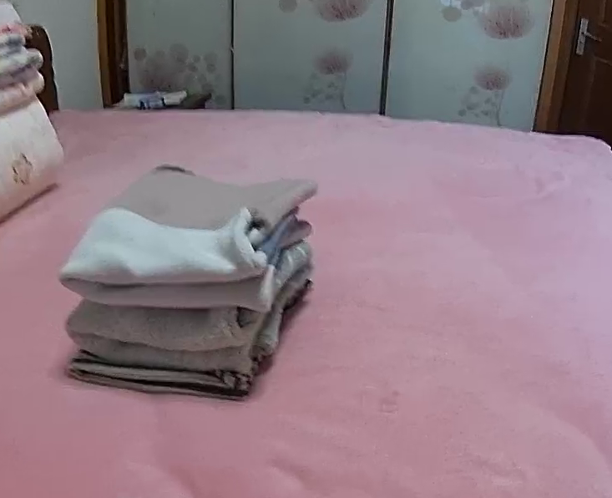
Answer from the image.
I want to know how far the bed at column 454, row 382 is from the camera. No need to be exact.
Approx. 51 centimetres.
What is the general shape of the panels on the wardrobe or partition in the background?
The panels appear to be rectangular.
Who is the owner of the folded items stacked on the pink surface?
The photo does not reveal who owns the folded items.
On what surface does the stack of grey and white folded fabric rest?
The stack rests on a bed with a soft pink covering.
